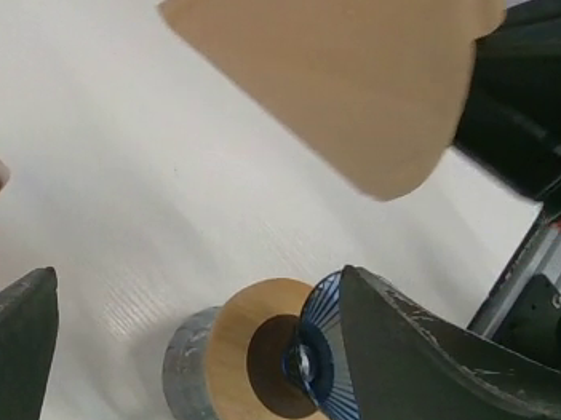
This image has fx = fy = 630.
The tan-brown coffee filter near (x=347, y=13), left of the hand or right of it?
right

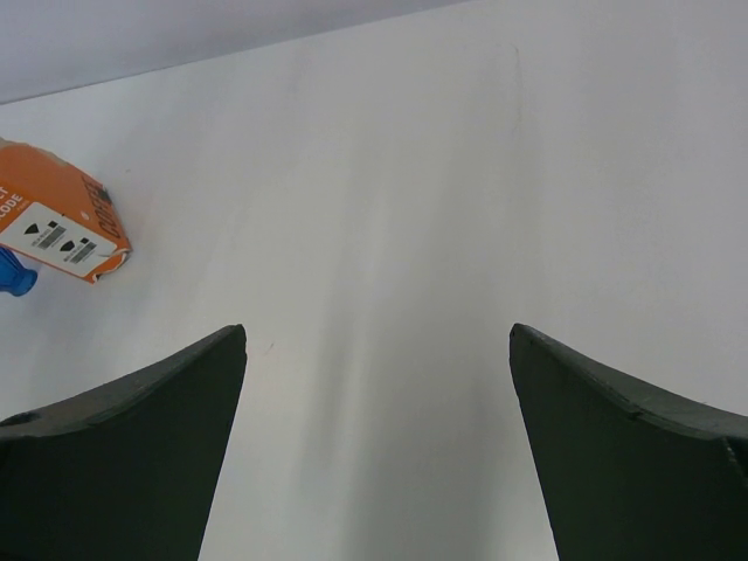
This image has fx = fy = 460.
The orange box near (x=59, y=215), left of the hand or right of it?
left

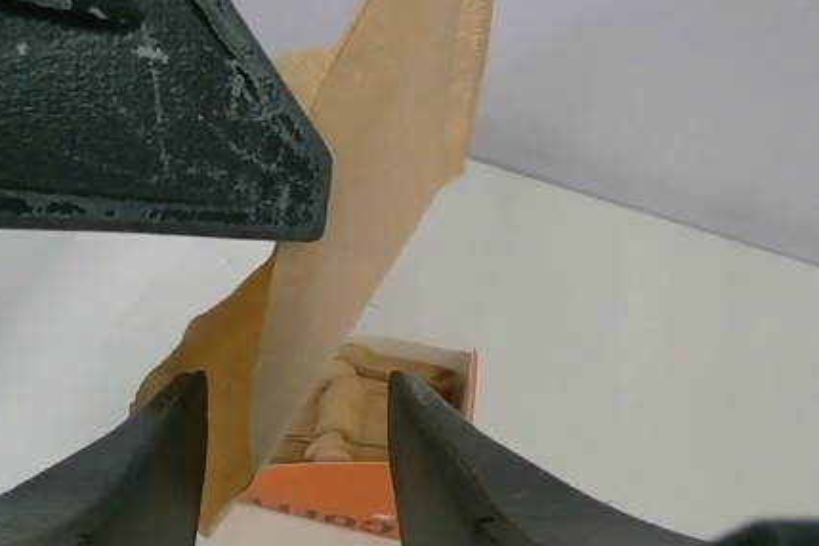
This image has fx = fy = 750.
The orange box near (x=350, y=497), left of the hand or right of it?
right

